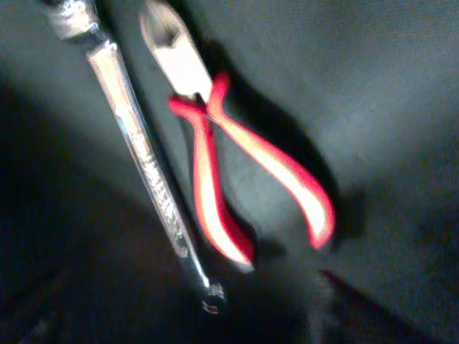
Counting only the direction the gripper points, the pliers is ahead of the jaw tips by 3.1 cm.
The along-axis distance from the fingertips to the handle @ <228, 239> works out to 3.3 cm.
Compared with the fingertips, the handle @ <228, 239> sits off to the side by 1.6 cm right.
